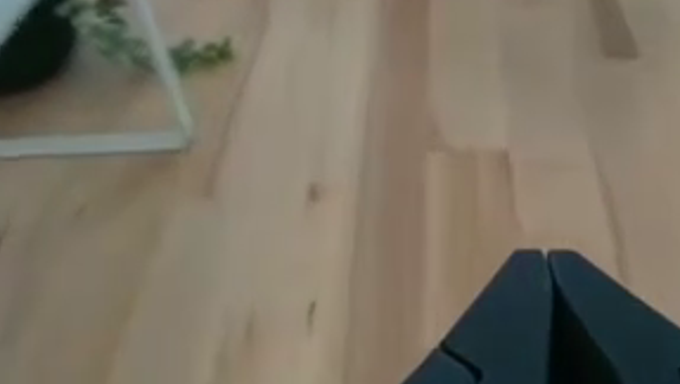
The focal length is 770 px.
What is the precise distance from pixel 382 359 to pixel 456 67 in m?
0.218

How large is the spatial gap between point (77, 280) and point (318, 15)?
251 millimetres

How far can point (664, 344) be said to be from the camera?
0.235 feet

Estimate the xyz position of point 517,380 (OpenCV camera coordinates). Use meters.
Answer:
(0.016, 0.017, 0.067)

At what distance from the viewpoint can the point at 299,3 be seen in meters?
0.561

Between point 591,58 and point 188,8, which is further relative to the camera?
point 188,8

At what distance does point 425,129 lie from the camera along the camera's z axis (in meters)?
0.438

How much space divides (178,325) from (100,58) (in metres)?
0.246

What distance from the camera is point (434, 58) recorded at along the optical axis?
0.490 m

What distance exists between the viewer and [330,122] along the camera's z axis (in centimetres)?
45.4

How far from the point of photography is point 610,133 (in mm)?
410

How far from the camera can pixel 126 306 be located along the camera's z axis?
1.228ft

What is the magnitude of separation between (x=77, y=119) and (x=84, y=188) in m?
0.066

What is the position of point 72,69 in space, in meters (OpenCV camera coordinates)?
(-0.170, -0.080, 0.533)

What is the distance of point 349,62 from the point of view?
49.8cm

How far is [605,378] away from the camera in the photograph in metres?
0.070

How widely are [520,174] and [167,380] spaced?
0.643 ft

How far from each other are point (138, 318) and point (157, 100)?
16.9 centimetres

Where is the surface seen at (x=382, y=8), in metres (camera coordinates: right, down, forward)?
(0.031, -0.130, 0.544)

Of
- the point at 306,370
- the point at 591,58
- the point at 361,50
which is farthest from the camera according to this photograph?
the point at 361,50

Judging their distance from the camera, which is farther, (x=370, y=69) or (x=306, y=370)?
(x=370, y=69)

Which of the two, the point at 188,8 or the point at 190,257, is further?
the point at 188,8

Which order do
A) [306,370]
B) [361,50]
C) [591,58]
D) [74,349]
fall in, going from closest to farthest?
1. [306,370]
2. [74,349]
3. [591,58]
4. [361,50]
